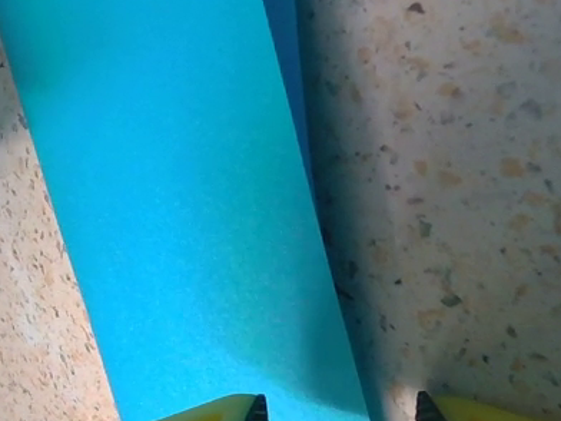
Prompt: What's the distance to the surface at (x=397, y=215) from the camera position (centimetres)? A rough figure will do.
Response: 9 cm

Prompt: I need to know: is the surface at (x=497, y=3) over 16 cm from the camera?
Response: no

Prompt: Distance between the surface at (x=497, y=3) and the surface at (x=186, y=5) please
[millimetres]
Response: 56 mm

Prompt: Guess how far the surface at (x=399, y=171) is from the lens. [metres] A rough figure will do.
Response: 0.08 m

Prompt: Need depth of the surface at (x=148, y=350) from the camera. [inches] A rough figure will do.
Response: 6 in

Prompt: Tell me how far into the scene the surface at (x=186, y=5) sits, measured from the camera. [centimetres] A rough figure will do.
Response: 10 cm

